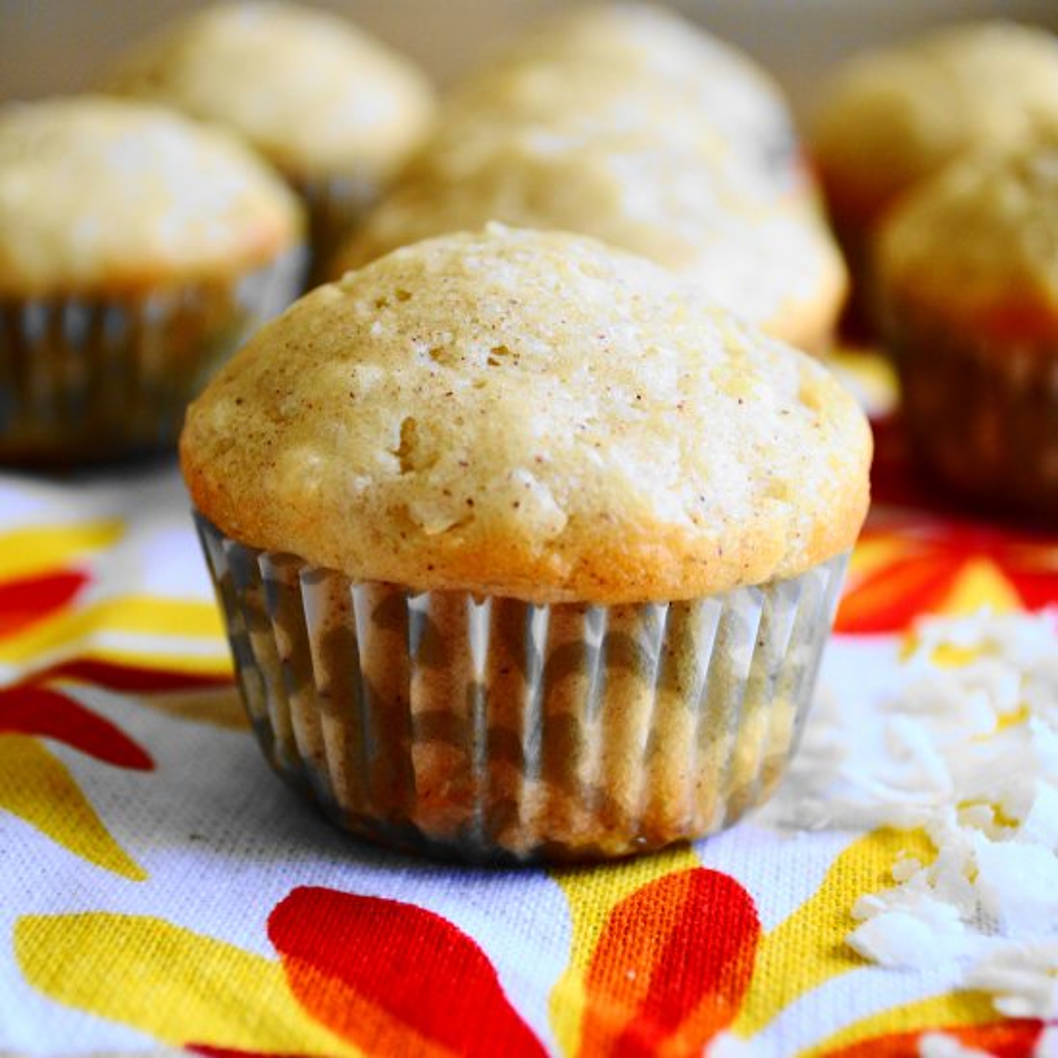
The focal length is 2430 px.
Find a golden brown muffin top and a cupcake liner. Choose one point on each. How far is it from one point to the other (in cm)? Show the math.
Golden brown muffin top: pixel (528, 428), depth ≈ 23.9 cm
Cupcake liner: pixel (520, 706), depth ≈ 24.4 cm
Difference in the image plane ≈ 2.8 cm
Depth difference = 24.4 − 23.9 = 0.5 cm
Distance = √(difference in the image plane² + depth difference²) = √(2.8² + 0.5²) = 2.8 cm
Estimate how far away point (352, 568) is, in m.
0.239
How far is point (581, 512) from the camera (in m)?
0.236
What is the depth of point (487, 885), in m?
0.251
